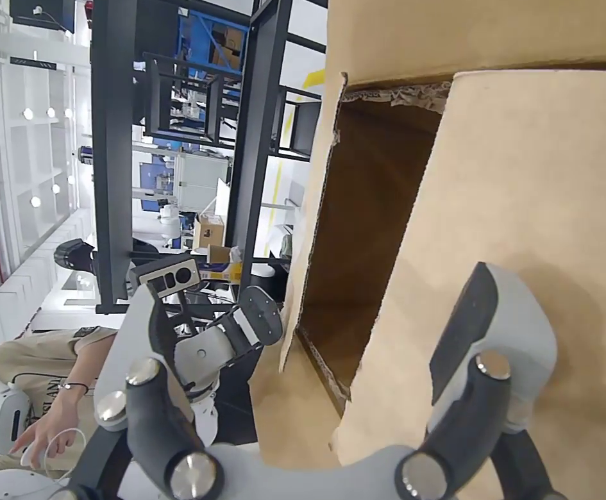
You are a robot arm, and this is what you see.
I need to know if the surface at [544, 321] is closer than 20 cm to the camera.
yes
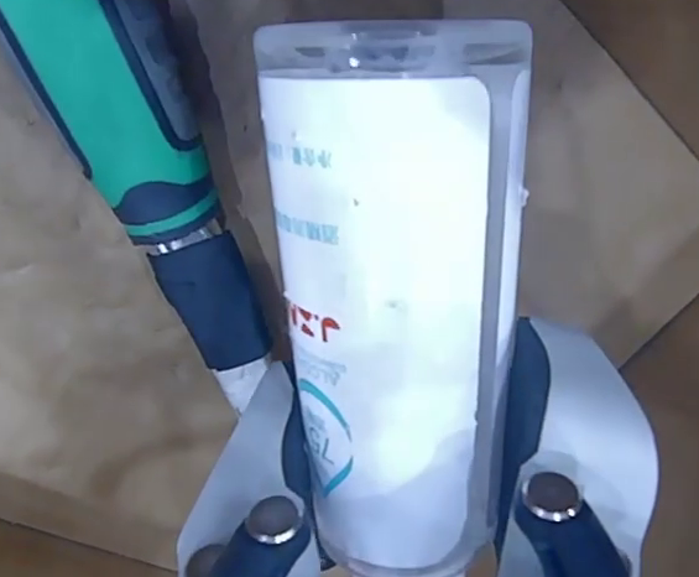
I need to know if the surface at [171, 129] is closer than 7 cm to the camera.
no
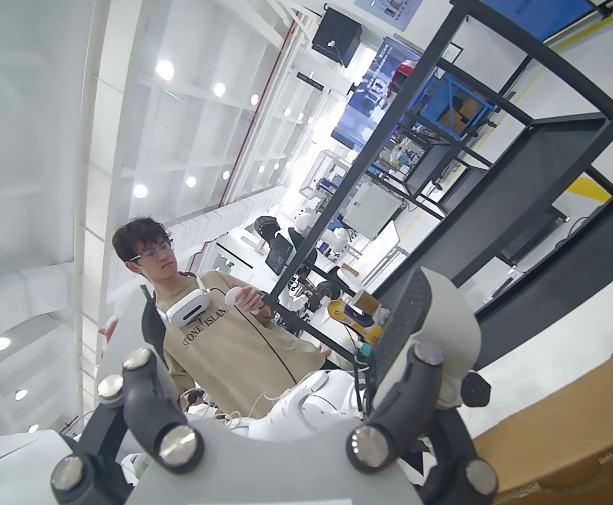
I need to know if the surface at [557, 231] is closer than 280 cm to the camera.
yes
